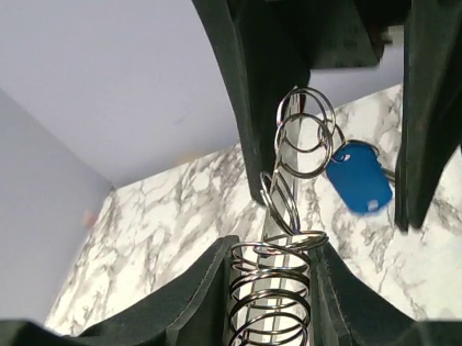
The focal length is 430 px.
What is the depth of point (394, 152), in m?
0.586
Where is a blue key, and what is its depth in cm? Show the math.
Position in the image: (357, 176)
Opposite edges: (338, 192), (380, 165)
Span in pixels = √((380 - 338)² + (192 - 165)²) = 50 px
Physical span ≈ 2.2 cm
Depth = focal length · physical span / span in pixels = 430 · 2.2 / 50 = 18.9 cm
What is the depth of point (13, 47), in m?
0.718
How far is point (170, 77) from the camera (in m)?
0.740
